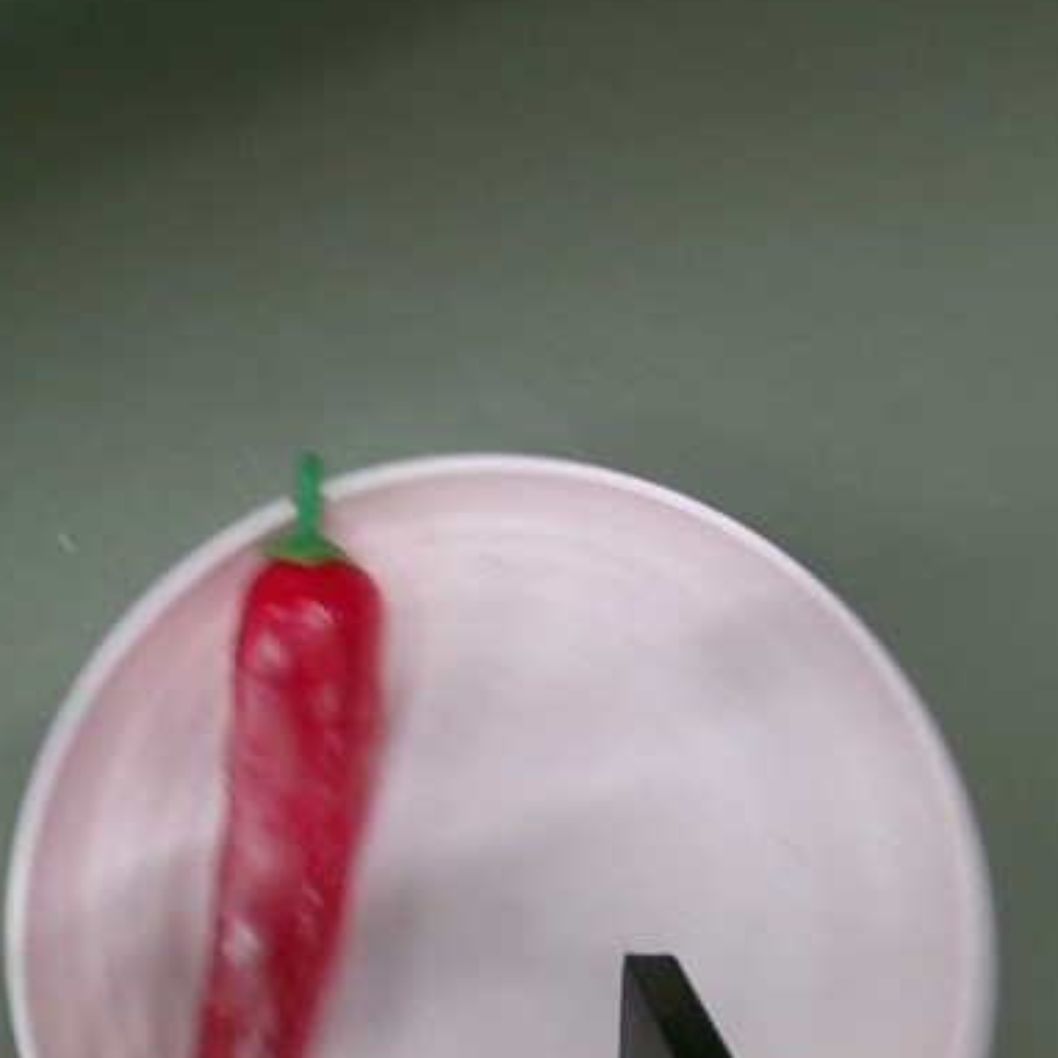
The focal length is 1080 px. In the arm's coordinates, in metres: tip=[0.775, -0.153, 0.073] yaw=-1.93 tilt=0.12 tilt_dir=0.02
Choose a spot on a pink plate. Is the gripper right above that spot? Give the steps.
Pink plate: pixel (660, 749)
Spot straight below the gripper: (339, 879)
Error right in the picture ≈ 0.071 m
Error up in the picture ≈ 0.022 m
Picture right, in the arm's axes = (cos(yaw), sin(yaw)) = (cos(-1.93), sin(-1.93)) = (-0.352, -0.936)
Picture up, in the arm's axes = (-sin(yaw), cos(yaw)) = (0.936, -0.352)
Move = error right * picture right + error up * picture up = 0.071 * (-0.352, -0.936) + 0.022 * (0.936, -0.352) = (-0.004, -0.074) m
Target = tip + move = (0.775, -0.153) + (-0.004, -0.074) = (0.771, -0.227) m
Length of the move = sqrt((-0.004)^2 + (-0.074)^2) = 0.074 m
Lined up (within 0.02 m)? 0.074 >= 0.02, so no
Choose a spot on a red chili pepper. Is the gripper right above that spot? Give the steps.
Red chili pepper: pixel (308, 619)
Spot straight below the gripper: (339, 879)
Error right in the picture ≈ -0.004 m
Error up in the picture ≈ 0.053 m
Picture right, in the arm's axes = (cos(yaw), sin(yaw)) = (cos(-1.93), sin(-1.93)) = (-0.352, -0.936)
Picture up, in the arm's axes = (-sin(yaw), cos(yaw)) = (0.936, -0.352)
Move = error right * picture right + error up * picture up = -0.004 * (-0.352, -0.936) + 0.053 * (0.936, -0.352) = (0.051, -0.015) m
Target = tip + move = (0.775, -0.153) + (0.051, -0.015) = (0.826, -0.168) m
Length of the move = sqrt(0.051^2 + (-0.015)^2) = 0.053 m
Lined up (within 0.02 m)? 0.053 >= 0.02, so no
